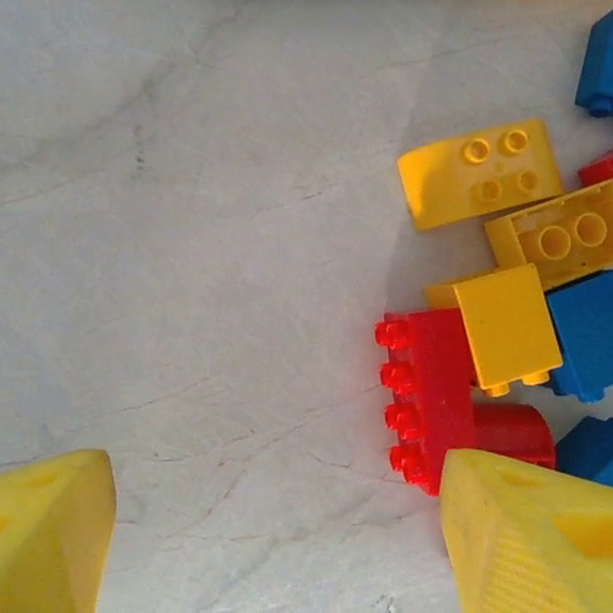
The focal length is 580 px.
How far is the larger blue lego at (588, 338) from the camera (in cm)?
20.8
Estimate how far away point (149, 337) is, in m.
0.220
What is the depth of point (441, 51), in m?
0.241
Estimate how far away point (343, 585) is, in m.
0.221
